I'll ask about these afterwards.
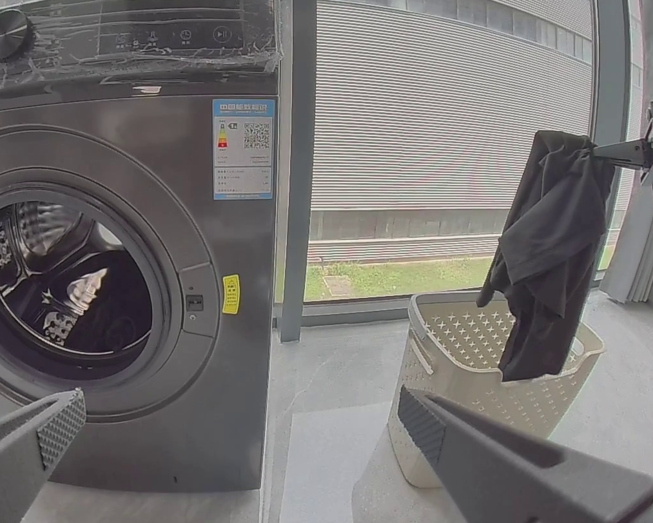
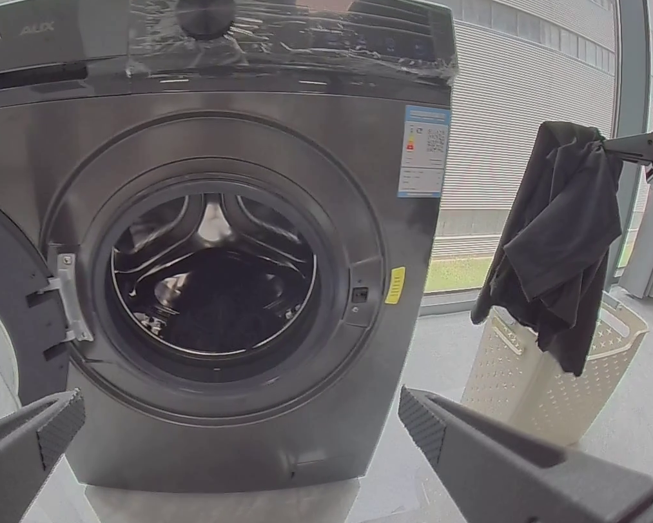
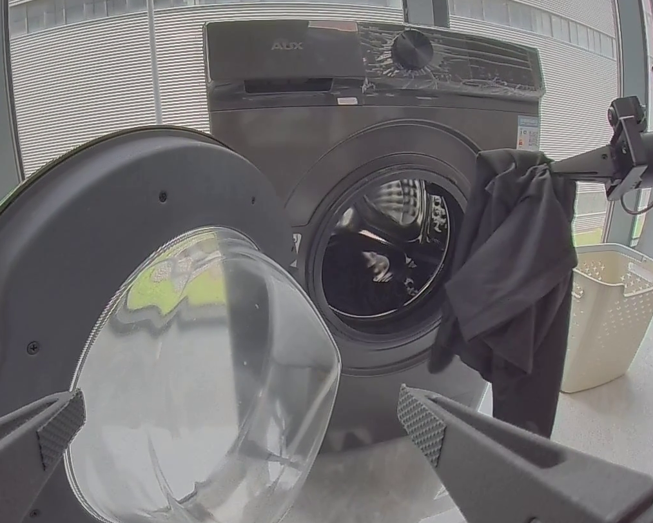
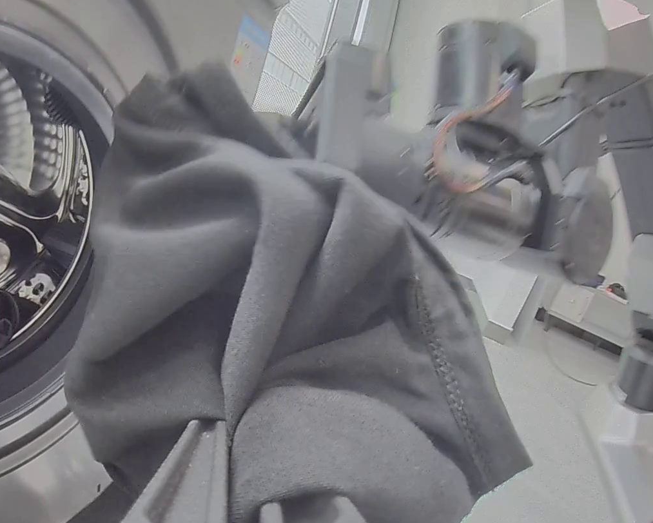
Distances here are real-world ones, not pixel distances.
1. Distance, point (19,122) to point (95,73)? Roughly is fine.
Looks like 13 in.
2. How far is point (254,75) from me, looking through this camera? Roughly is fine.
Estimated at 13 in.
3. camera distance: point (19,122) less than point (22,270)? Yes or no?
Yes
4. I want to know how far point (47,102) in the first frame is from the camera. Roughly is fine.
I'd say 10 in.
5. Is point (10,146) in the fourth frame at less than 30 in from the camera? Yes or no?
Yes
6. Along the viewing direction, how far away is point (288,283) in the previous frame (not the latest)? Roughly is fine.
13 in or so.
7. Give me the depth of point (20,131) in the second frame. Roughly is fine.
10 in, roughly.
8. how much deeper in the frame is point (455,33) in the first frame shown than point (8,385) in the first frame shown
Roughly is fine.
25 in more distance.
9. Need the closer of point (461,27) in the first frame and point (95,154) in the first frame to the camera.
That would be point (95,154) in the first frame.
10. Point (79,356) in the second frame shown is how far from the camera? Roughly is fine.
About 15 in.
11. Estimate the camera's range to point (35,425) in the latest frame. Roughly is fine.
Roughly 9 in.
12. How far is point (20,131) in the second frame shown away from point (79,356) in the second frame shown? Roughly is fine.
They're about 13 in apart.
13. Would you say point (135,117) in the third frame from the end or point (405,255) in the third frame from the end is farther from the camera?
I'd go with point (405,255) in the third frame from the end.
